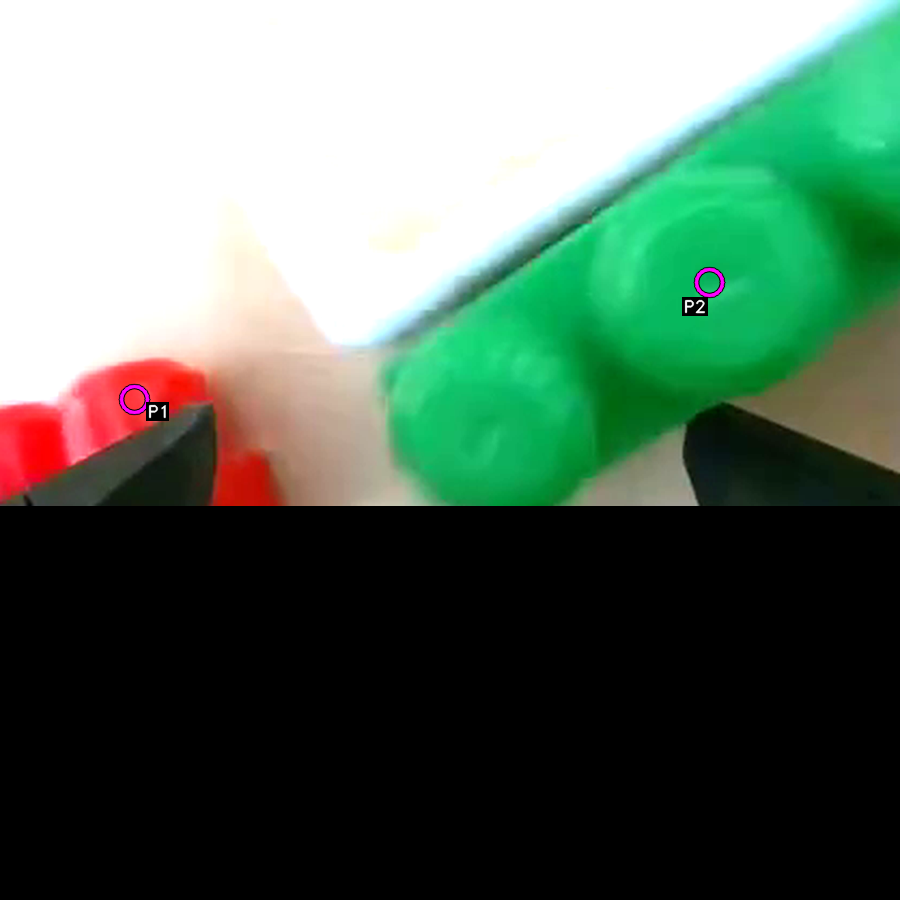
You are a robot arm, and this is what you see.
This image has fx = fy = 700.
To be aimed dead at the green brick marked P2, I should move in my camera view up.
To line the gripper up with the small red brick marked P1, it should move 5.4 centimeters to the left and 0.0 centimeters up.
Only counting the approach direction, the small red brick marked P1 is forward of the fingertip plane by 0.9 centimeters.
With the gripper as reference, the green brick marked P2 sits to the right.
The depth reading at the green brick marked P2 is 6.7 centimeters.
